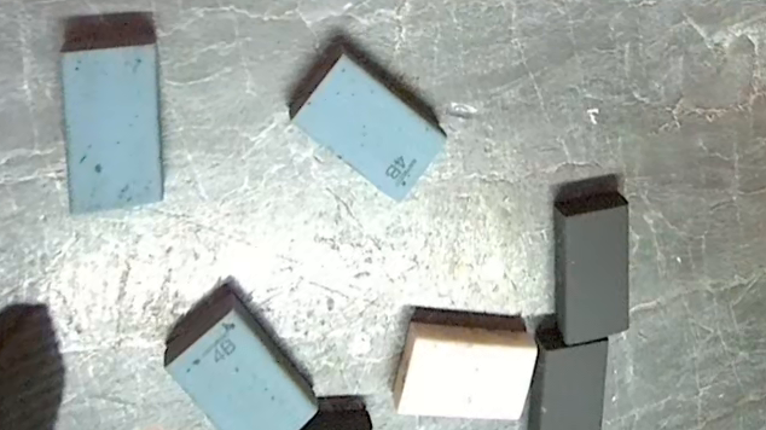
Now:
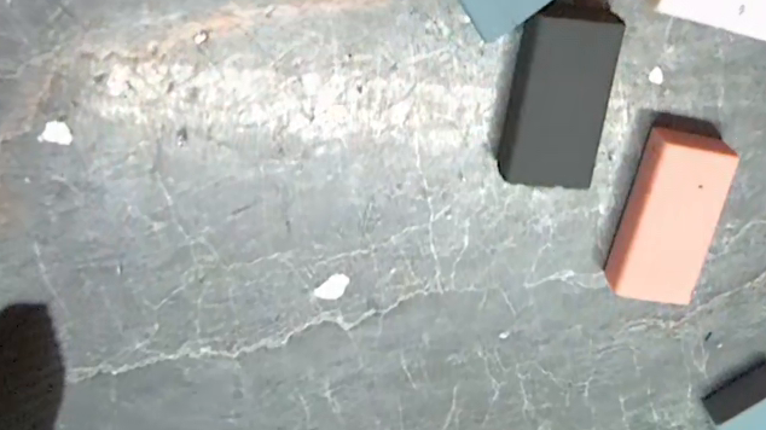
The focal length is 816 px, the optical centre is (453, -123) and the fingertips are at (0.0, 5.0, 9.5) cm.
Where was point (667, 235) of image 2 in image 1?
out of view
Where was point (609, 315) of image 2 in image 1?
out of view
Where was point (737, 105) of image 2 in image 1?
out of view
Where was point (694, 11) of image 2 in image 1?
[428, 410]
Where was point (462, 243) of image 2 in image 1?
out of view
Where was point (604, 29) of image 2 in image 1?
out of view
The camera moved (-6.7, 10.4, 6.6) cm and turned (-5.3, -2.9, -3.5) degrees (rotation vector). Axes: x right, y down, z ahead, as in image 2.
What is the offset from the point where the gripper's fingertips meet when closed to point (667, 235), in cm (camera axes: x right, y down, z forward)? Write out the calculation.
Same point in image 1: out of view, so can't triangulate
Estimated depth ~ 22.7 cm
Right of the camera ~ 6.0 cm
Down from the camera ~ 9.3 cm
Offset = (right, down, depth) - fingertips = (6.0, 9.3, 22.7) - (0.0, 5.0, 9.5) = (6.0, 4.3, 13.2) cm
Between the fingers? no
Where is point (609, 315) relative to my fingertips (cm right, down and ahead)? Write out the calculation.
Same point in image 1: out of view, so can't triangulate
Estimated depth ~ 24.0 cm
Right of the camera ~ 4.6 cm
Down from the camera ~ 12.1 cm
Offset = (right, down, depth) - fingertips = (4.6, 12.1, 24.0) - (0.0, 5.0, 9.5) = (4.6, 7.1, 14.5) cm
Between the fingers? no
